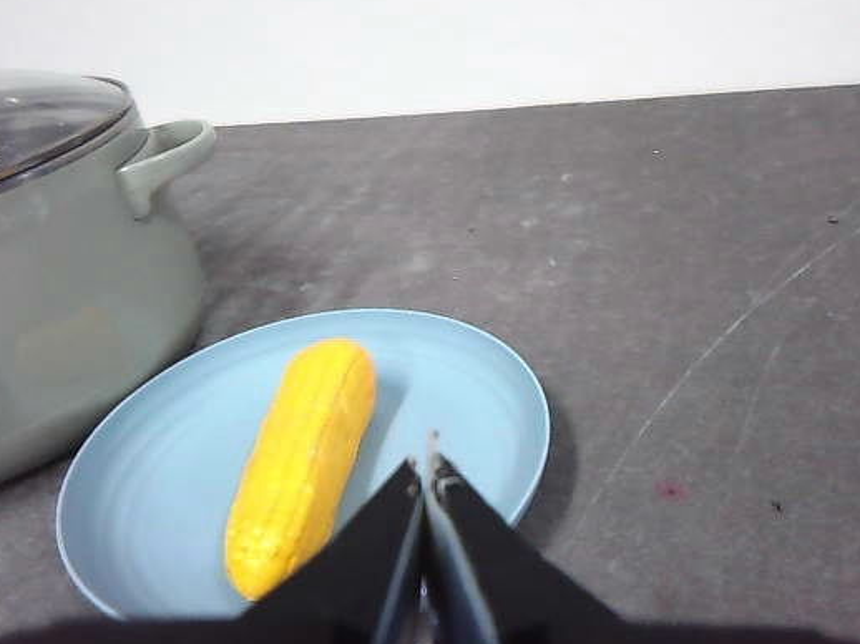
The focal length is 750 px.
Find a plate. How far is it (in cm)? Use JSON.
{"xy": [150, 502], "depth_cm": 32.2}
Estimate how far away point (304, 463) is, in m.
0.28
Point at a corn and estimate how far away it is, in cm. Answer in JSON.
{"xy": [301, 463], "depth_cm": 28.2}
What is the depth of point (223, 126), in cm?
86.5
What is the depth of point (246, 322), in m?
0.46
